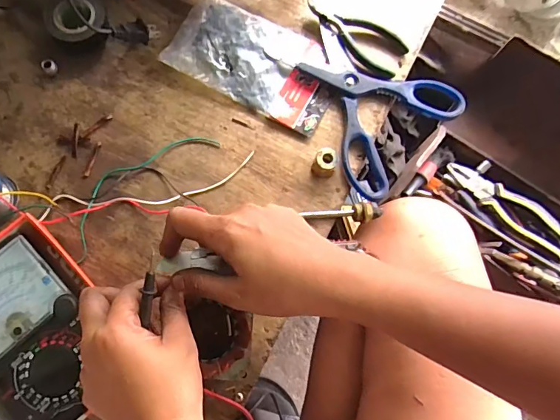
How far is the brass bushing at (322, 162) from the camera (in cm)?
40.4
